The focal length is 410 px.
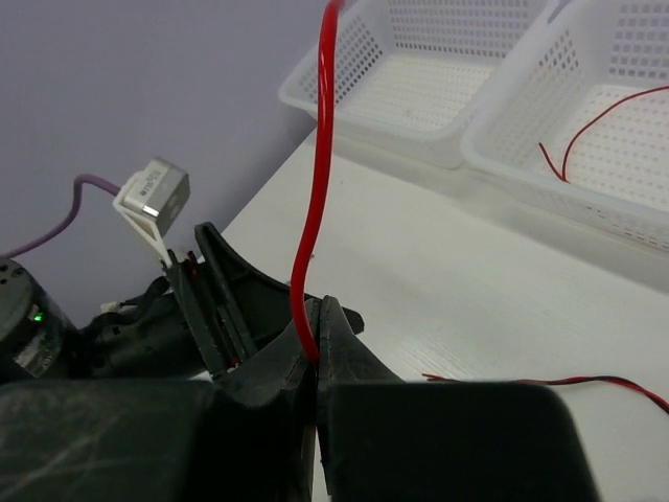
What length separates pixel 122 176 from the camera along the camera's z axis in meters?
0.620

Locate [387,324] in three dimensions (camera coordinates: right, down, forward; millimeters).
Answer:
(58, 82, 477)

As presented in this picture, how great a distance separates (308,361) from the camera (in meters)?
0.090

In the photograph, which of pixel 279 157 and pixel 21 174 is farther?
pixel 279 157

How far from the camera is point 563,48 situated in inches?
18.18

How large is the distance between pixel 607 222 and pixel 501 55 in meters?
0.334

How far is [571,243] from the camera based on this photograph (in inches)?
16.78

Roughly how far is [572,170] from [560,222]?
0.068 meters

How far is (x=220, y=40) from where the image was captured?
62.3 centimetres

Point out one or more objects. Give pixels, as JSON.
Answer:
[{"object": "red cable", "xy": [319, 157]}]

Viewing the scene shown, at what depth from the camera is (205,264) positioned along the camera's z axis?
254mm

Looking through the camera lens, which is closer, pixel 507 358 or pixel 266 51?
pixel 507 358

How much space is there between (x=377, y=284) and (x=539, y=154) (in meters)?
0.248

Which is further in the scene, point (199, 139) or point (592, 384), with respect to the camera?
point (199, 139)

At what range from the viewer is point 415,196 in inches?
21.92

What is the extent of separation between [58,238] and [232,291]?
1.642ft

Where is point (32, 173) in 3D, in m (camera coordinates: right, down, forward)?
(-0.408, -0.109, 0.548)

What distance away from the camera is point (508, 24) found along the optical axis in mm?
554
